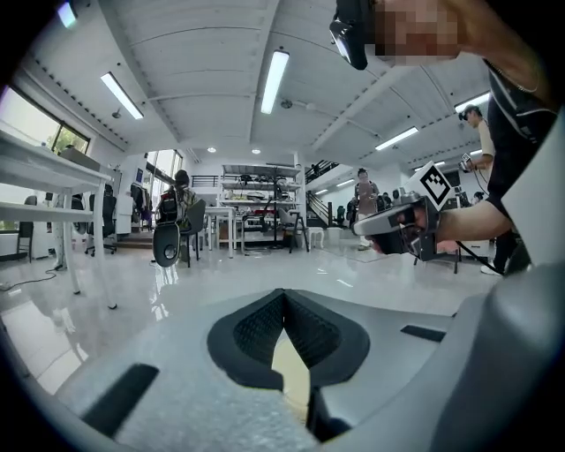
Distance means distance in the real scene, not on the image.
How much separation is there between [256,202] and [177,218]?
1.787 m

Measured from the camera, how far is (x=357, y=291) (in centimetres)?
83.8

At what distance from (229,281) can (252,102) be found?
290.6 centimetres

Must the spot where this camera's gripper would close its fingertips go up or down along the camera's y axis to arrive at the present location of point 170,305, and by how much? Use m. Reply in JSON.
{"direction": "down", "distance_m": 0.466}

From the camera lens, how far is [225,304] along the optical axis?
0.726 metres

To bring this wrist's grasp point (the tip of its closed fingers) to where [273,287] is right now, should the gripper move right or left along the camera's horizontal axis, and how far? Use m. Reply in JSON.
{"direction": "left", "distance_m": 0.071}

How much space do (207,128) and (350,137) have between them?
377.9cm

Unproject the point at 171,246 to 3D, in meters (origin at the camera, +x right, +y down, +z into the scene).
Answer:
(-1.139, 0.255, 1.150)

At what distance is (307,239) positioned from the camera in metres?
2.483

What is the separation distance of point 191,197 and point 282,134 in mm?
2958

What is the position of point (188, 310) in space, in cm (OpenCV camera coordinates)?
(-54.2, 51.6, 60.3)

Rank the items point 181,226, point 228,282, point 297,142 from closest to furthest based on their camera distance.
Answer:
point 228,282 < point 181,226 < point 297,142

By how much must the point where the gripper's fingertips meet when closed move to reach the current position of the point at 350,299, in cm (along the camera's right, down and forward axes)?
(44.9, 45.6, 63.7)

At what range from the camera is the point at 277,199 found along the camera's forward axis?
2990 millimetres

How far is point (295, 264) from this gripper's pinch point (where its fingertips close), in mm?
1589

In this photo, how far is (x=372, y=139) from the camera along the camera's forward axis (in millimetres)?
3008

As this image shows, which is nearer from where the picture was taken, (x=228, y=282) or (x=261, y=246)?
(x=228, y=282)

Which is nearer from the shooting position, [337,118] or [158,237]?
[158,237]

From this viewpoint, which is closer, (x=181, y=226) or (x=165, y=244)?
(x=165, y=244)

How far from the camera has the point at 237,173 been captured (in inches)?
129.39

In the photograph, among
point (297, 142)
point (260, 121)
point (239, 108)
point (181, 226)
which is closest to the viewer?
point (181, 226)

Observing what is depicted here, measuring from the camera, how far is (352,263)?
152.2cm

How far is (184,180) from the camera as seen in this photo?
4.767ft

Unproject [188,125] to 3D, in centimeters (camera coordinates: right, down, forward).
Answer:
(-227.9, -237.8, 245.5)

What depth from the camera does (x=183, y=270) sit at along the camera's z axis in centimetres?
124.2

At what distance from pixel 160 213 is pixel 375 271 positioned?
2.400 meters

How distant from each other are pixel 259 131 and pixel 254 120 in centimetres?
40.9
